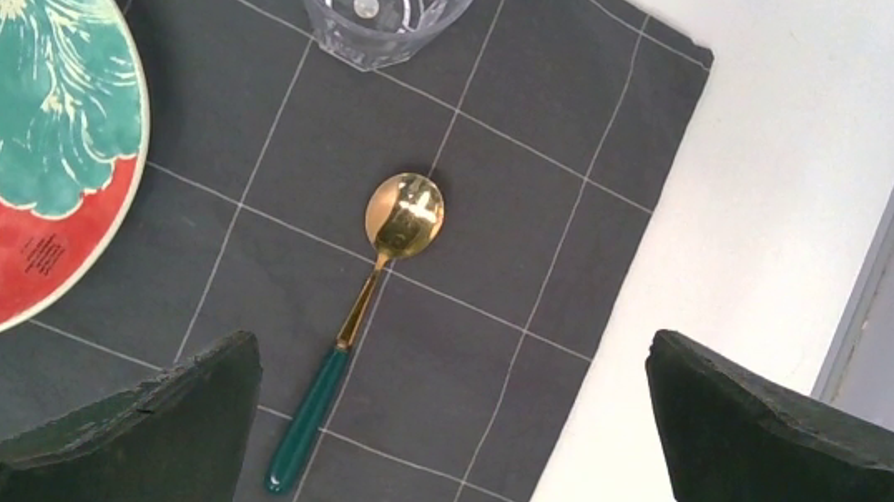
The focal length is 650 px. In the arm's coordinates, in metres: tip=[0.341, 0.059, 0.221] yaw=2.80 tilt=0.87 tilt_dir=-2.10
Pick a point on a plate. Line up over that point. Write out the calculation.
Plate: at (35, 98)
Where the gripper would land: (370, 281)
Error right in the picture: about -0.160 m
Error up in the picture: about 0.091 m
Picture right, in the arm's axes = (cos(yaw), sin(yaw)) = (cos(2.80), sin(2.80)) = (-0.942, 0.335)
Picture up, in the arm's axes = (-sin(yaw), cos(yaw)) = (-0.335, -0.942)
Move = error right * picture right + error up * picture up = -0.160 * (-0.942, 0.335) + 0.091 * (-0.335, -0.942) = (0.120, -0.139) m
Target = tip + move = (0.341, 0.059) + (0.120, -0.139) = (0.461, -0.080) m
Length of the move = sqrt(0.120^2 + (-0.139)^2) = 0.184 m
Lined up to begin with (within 0.02 m)? 0.184 >= 0.02, so no
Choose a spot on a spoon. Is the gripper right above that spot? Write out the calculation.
Spoon: at (406, 210)
Where the gripper would land: (370, 281)
Error right in the picture: about 0.017 m
Error up in the picture: about 0.039 m
Picture right, in the arm's axes = (cos(yaw), sin(yaw)) = (cos(2.80), sin(2.80)) = (-0.942, 0.335)
Picture up, in the arm's axes = (-sin(yaw), cos(yaw)) = (-0.335, -0.942)
Move = error right * picture right + error up * picture up = 0.017 * (-0.942, 0.335) + 0.039 * (-0.335, -0.942) = (-0.029, -0.031) m
Target = tip + move = (0.341, 0.059) + (-0.029, -0.031) = (0.312, 0.028) m
Length of the move = sqrt((-0.029)^2 + (-0.031)^2) = 0.042 m
Lined up (within 0.02 m)? 0.042 >= 0.02, so no
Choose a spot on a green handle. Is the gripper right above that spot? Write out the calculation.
Green handle: at (291, 456)
Where the gripper would land: (370, 281)
Error right in the picture: about -0.044 m
Error up in the picture: about -0.092 m
Picture right, in the arm's axes = (cos(yaw), sin(yaw)) = (cos(2.80), sin(2.80)) = (-0.942, 0.335)
Picture up, in the arm's axes = (-sin(yaw), cos(yaw)) = (-0.335, -0.942)
Move = error right * picture right + error up * picture up = -0.044 * (-0.942, 0.335) + (-0.092) * (-0.335, -0.942) = (0.072, 0.072) m
Target = tip + move = (0.341, 0.059) + (0.072, 0.072) = (0.413, 0.131) m
Length of the move = sqrt(0.072^2 + 0.072^2) = 0.102 m
Lined up (within 0.02 m)? 0.102 >= 0.02, so no
